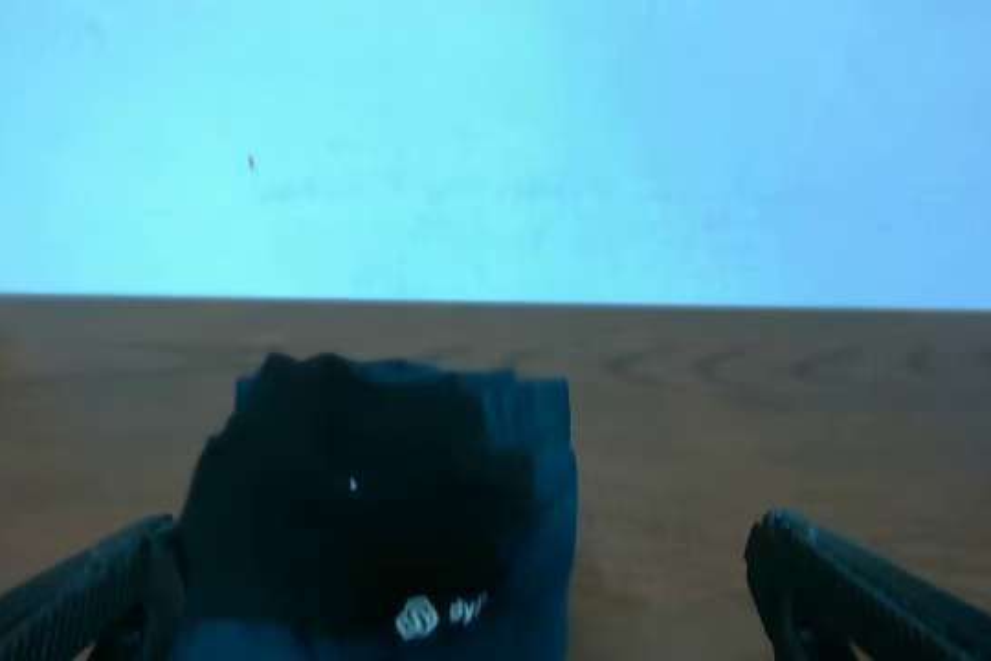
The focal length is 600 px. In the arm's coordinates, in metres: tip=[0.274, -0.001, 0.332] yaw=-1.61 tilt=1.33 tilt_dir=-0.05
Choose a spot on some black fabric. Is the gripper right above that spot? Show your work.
Black fabric: at (312, 551)
Going straight down, the gripper lands: below the picture
Gap right in the picture ≈ -0.078 m
Gap up in the picture ≈ 0.134 m
Picture right, in the arm's axes = (cos(yaw), sin(yaw)) = (cos(-1.61), sin(-1.61)) = (-0.039, -0.999)
Picture up, in the arm's axes = (-sin(yaw), cos(yaw)) = (0.999, -0.039)
Move = gap right × picture right + gap up × picture up = -0.078 × (-0.039, -0.999) + 0.134 × (0.999, -0.039) = (0.137, 0.073) m
Target = tip + move = (0.274, -0.001) + (0.137, 0.073) = (0.411, 0.072) m
Distance to move = √(0.137² + 0.073²) = 0.155 m
Lined up (within 0.02 m)? 0.155 ≥ 0.02, so no
